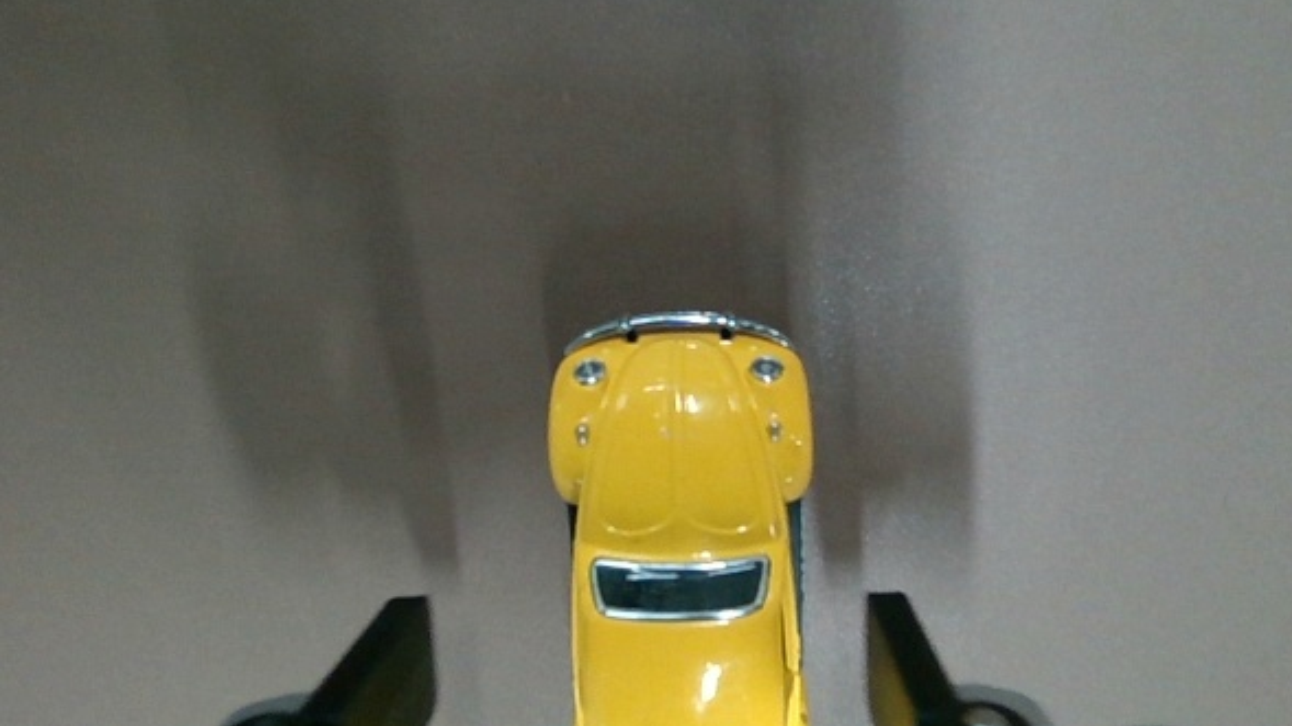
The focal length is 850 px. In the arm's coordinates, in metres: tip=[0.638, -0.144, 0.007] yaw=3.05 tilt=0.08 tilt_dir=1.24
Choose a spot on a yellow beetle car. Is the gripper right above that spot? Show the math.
Yellow beetle car: at (685, 591)
Where the gripper would land: (651, 615)
Offset right in the picture ≈ 0.009 m
Offset up in the picture ≈ 0.026 m
Picture right, in the arm's axes = (cos(yaw), sin(yaw)) = (cos(3.05), sin(3.05)) = (-0.996, 0.091)
Picture up, in the arm's axes = (-sin(yaw), cos(yaw)) = (-0.091, -0.996)
Move = offset right · picture right + offset up · picture up = 0.009 · (-0.996, 0.091) + 0.026 · (-0.091, -0.996) = (-0.011, -0.025) m
New position = tip + move = (0.638, -0.144) + (-0.011, -0.025) = (0.627, -0.169) m
Distance to move = √((-0.011)² + (-0.025)²) = 0.027 m
Lined up (within 0.02 m)? 0.027 ≥ 0.02, so no
